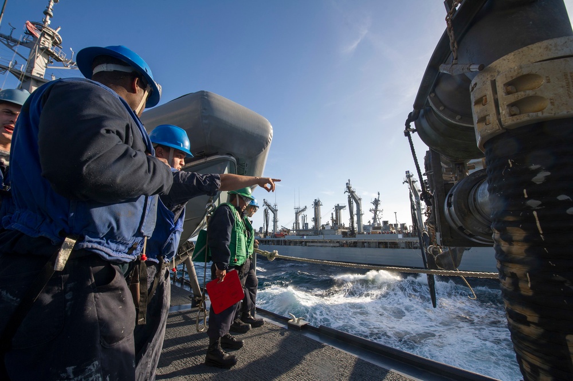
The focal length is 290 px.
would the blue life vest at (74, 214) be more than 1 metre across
No
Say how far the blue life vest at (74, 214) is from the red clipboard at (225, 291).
1.53 metres
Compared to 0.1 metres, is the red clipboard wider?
Yes
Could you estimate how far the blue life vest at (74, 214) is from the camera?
1.05 metres
